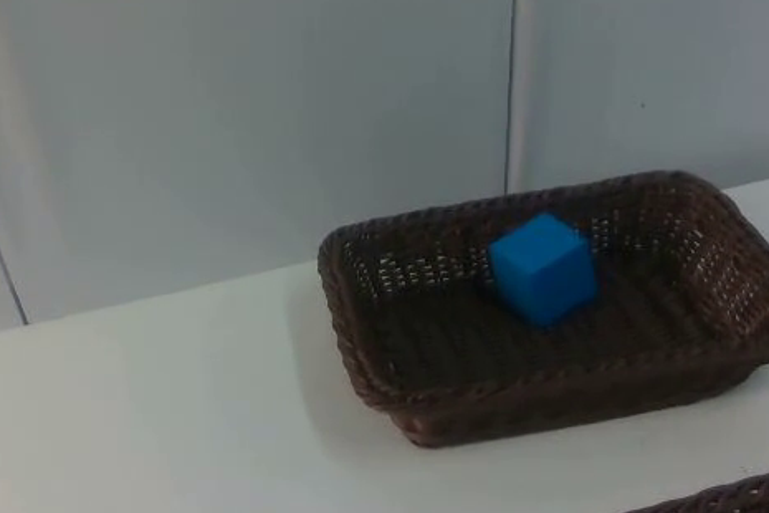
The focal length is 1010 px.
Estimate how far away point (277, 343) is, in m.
0.751
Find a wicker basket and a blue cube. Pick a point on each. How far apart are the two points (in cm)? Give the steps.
Wicker basket: at (697, 306), depth ≈ 71.2 cm
Blue cube: at (543, 262), depth ≈ 68.3 cm
Difference in the image plane ≈ 11.7 cm
Depth difference = 71.2 - 68.3 = 2.9 cm
Distance = sqrt(difference in the image plane^2 + depth difference^2) = sqrt(11.7^2 + 2.9^2) = 12.1 cm
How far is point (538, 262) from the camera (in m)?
0.684
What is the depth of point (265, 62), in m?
0.700
